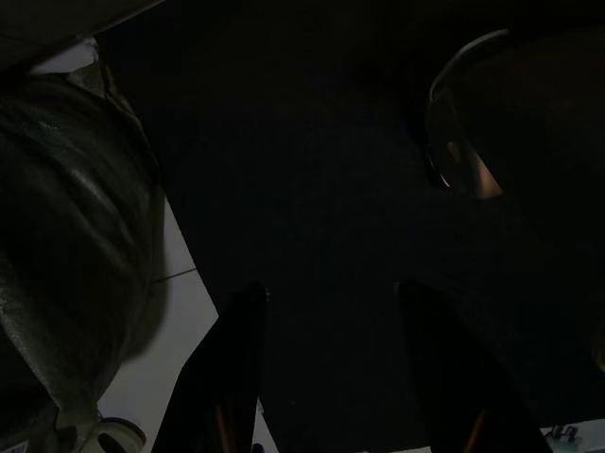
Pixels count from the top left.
> Which is the far one, point [271, 86] or point [54, 391]?
point [271, 86]
> Camera distance of point [138, 63] in inches?
around 24.1 inches
> How much distance separates the camera from point [95, 226] in inches?
around 20.7 inches
> Quick one: depth of point [53, 317] in inches?
around 17.6 inches
